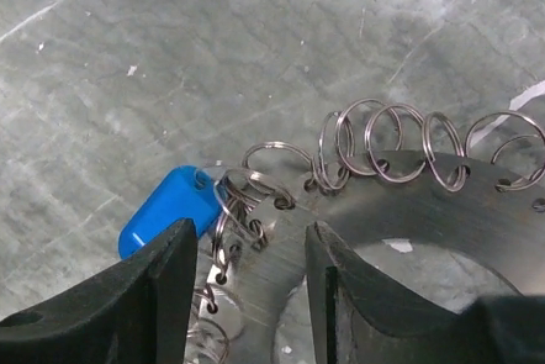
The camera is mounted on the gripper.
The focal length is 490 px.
How far are you from the blue tag? Measure from the fingertips. Use mm. Just the number.
Answer:
29
